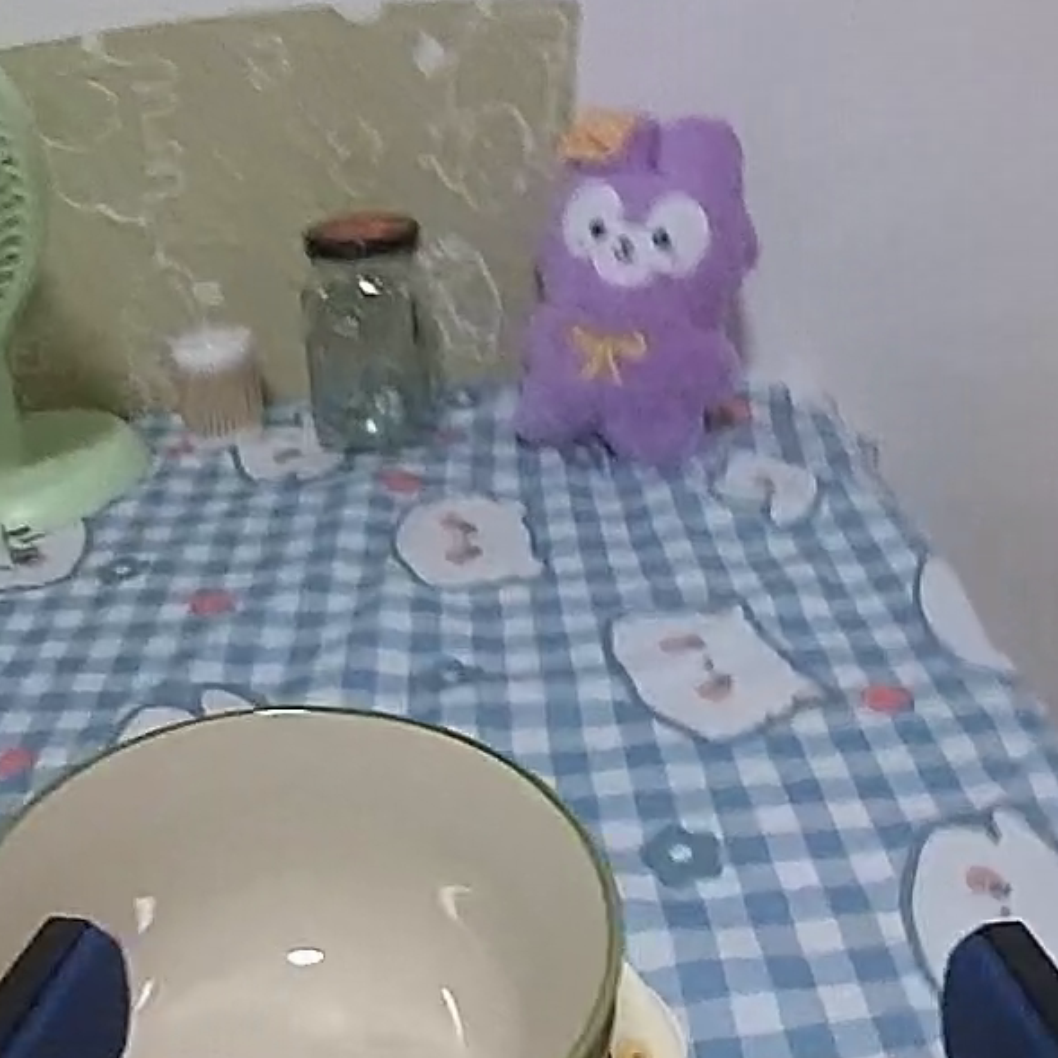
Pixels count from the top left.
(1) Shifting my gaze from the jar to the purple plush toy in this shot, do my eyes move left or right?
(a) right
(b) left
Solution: a
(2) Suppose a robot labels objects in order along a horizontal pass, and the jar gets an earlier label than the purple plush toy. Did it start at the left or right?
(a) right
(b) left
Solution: b
